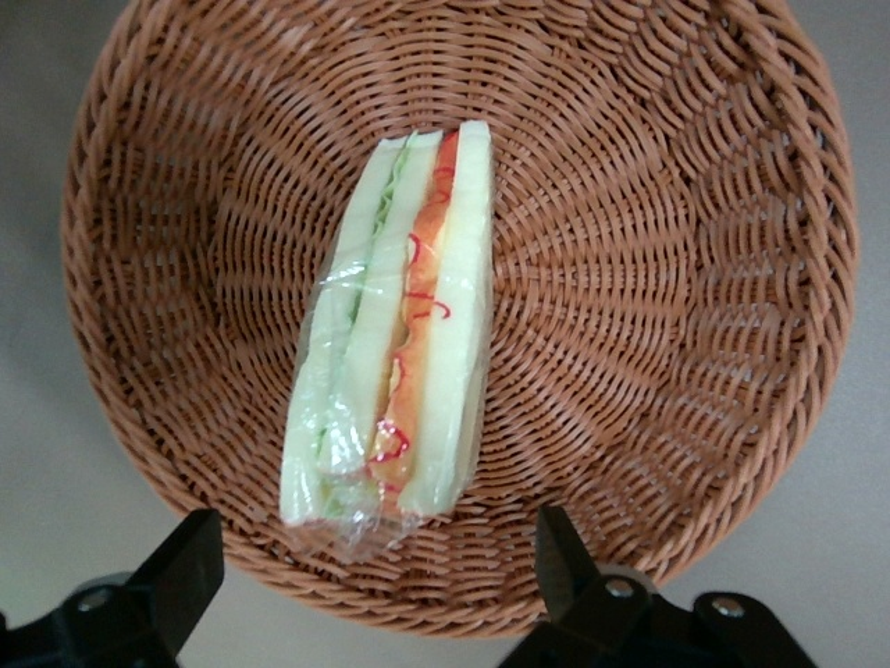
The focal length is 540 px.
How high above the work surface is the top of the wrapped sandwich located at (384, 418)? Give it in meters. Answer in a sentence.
Measured up from the work surface, the highest point of the wrapped sandwich located at (384, 418) is at 0.122 m.
